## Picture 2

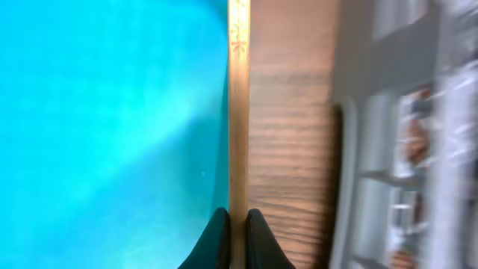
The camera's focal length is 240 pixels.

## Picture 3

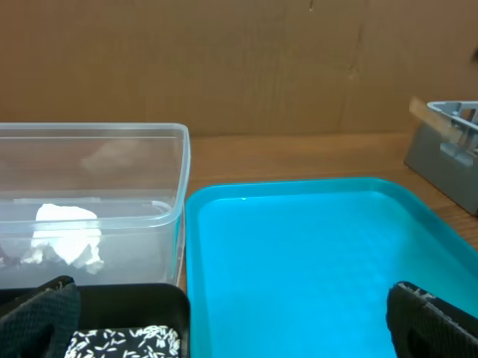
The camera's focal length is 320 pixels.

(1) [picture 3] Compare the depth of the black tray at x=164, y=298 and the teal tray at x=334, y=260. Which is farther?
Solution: the teal tray
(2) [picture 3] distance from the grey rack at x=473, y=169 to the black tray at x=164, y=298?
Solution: 42.5 centimetres
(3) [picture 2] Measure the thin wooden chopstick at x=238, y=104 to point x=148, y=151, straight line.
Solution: 12.8 centimetres
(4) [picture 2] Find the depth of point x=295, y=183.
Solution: 20.4 centimetres
